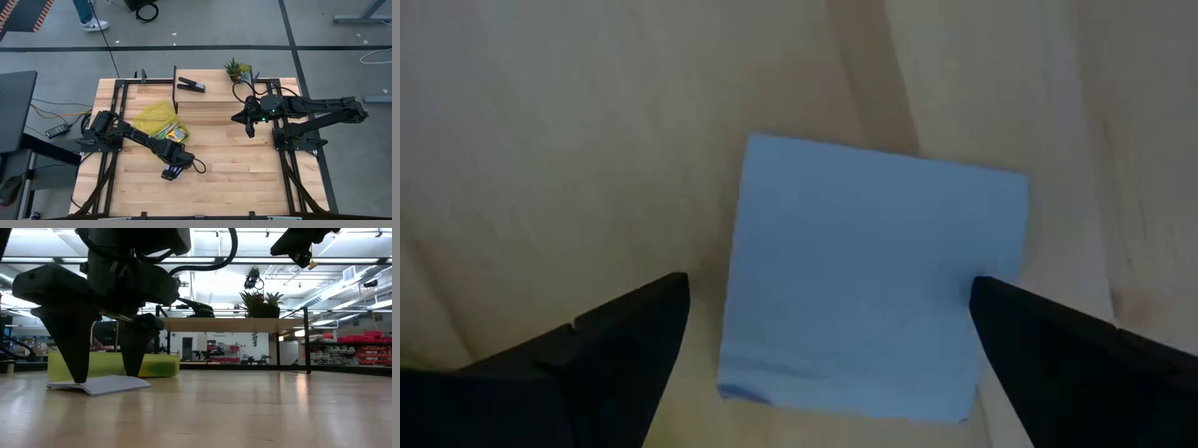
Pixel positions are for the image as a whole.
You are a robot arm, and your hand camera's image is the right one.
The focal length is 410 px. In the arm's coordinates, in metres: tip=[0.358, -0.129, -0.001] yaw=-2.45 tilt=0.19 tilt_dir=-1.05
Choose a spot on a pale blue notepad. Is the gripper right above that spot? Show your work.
Pale blue notepad: at (868, 280)
Going straight down, the gripper lands at: (837, 294)
Error right in the image ≈ 0.009 m
Error up in the image ≈ 0.003 m
Image right, in the arm's axes = (cos(yaw), sin(yaw)) = (cos(-2.45), sin(-2.45)) = (-0.770, -0.638)
Image up, in the arm's axes = (-sin(yaw), cos(yaw)) = (0.638, -0.770)
Move = error right · image right + error up · image up = 0.009 · (-0.770, -0.638) + 0.003 · (0.638, -0.770) = (-0.005, -0.008) m
Goal = tip + move = (0.358, -0.129) + (-0.005, -0.008) = (0.353, -0.137) m
Distance to move = √((-0.005)² + (-0.008)²) = 0.009 m
Lined up (within 0.02 m)? 0.009 < 0.02, so yes
